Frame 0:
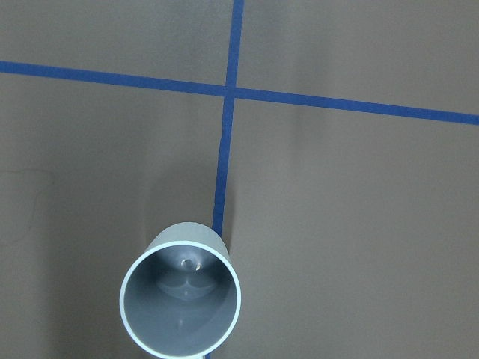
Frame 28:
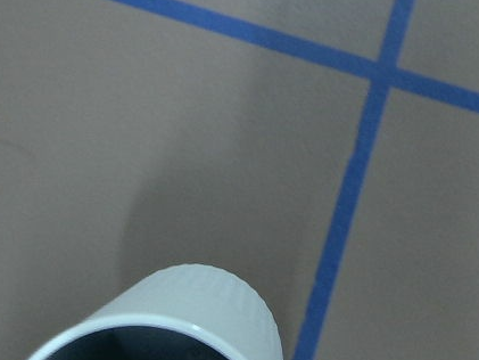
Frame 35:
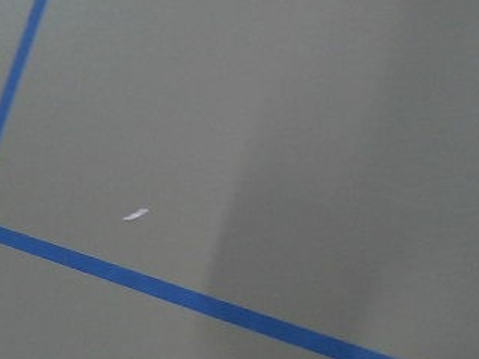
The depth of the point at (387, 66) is 36.9 centimeters.
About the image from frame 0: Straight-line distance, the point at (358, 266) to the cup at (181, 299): 17.8 centimeters.
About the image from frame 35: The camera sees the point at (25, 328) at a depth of 40.2 centimeters.
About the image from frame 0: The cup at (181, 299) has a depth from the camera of 32.3 centimeters.
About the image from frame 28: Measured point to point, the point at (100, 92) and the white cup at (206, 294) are 13.0 centimeters apart.
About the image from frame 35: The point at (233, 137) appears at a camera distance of 38.9 centimeters.
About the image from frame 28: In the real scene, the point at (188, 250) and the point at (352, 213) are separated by 8.2 centimeters, point to point.
